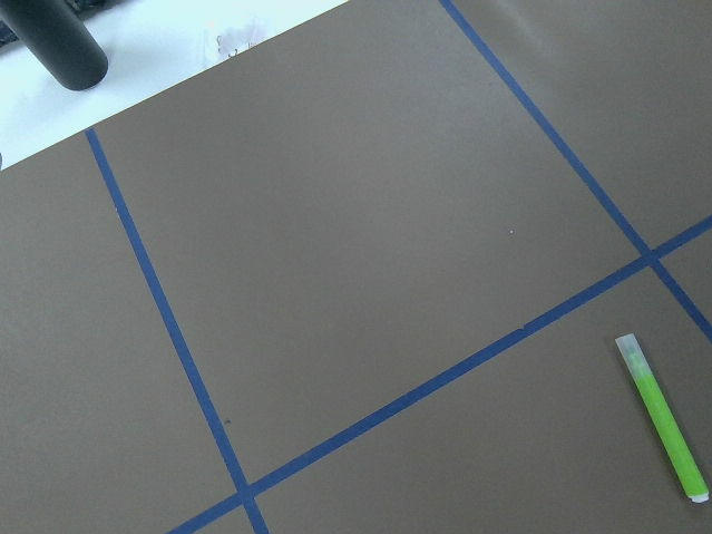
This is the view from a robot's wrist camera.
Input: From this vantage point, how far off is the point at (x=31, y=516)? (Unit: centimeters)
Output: approx. 42.6 centimeters
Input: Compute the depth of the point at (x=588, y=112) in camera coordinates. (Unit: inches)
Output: approx. 20.2 inches
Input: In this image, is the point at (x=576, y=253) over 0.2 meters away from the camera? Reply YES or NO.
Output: YES
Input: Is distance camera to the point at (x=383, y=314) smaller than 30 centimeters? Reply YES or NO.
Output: NO
